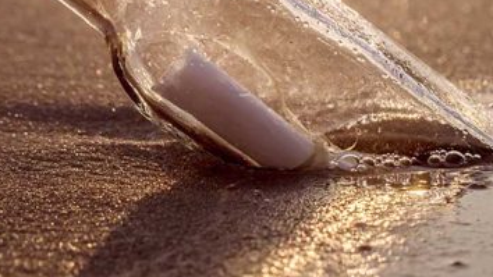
Determine the physical width of the rolled paper note.
A) 13 millimeters B) 27 millimeters C) 121 millimeters D) 57 millimeters
A
